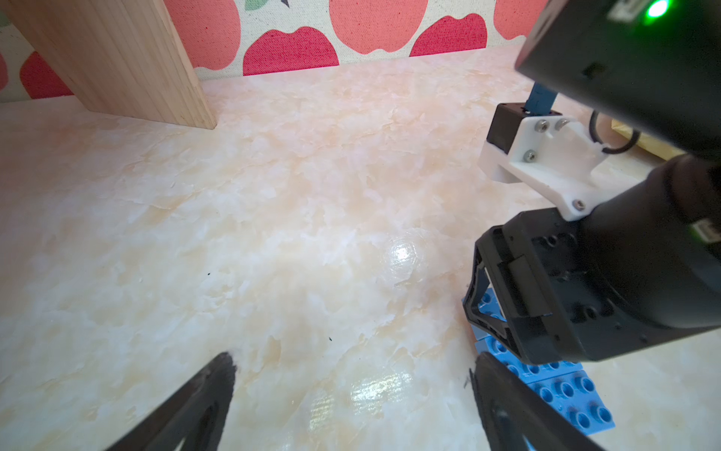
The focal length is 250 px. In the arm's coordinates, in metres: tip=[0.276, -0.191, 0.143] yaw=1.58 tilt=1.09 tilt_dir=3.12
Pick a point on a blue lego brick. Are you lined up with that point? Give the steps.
Blue lego brick: pixel (569, 392)
Spot straight below the gripper: (349, 389)
Offset right in the image ~ 0.143 m
Offset up in the image ~ -0.005 m
Image right, in the arm's axes = (cos(yaw), sin(yaw)) = (cos(1.58), sin(1.58)) = (-0.009, 1.000)
Image up, in the arm's axes = (-sin(yaw), cos(yaw)) = (-1.000, -0.009)
Move = offset right * image right + offset up * image up = 0.143 * (-0.009, 1.000) + (-0.005) * (-1.000, -0.009) = (0.004, 0.143) m
New position = tip + move = (0.276, -0.191) + (0.004, 0.143) = (0.280, -0.048) m
Distance to move = sqrt(0.004**2 + 0.143**2) = 0.143 m
Lined up (within 0.02 m)? 0.143 >= 0.02, so no
